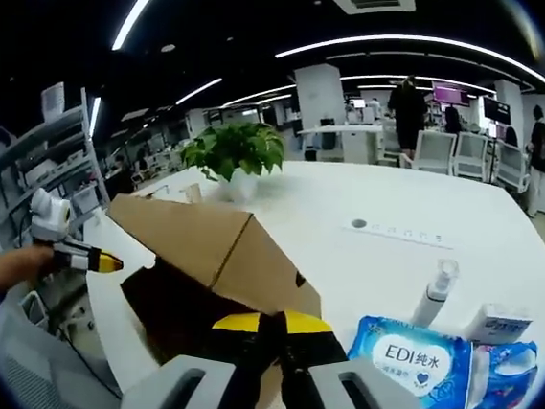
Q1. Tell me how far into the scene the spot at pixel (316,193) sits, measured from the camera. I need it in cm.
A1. 70.4 centimetres

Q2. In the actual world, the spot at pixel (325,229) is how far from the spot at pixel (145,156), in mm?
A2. 6296 millimetres

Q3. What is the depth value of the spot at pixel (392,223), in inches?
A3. 17.7 inches

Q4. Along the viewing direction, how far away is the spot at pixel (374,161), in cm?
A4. 303.5 centimetres

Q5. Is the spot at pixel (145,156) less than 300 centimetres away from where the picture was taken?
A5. no

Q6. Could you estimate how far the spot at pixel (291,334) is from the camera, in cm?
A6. 7.5 centimetres

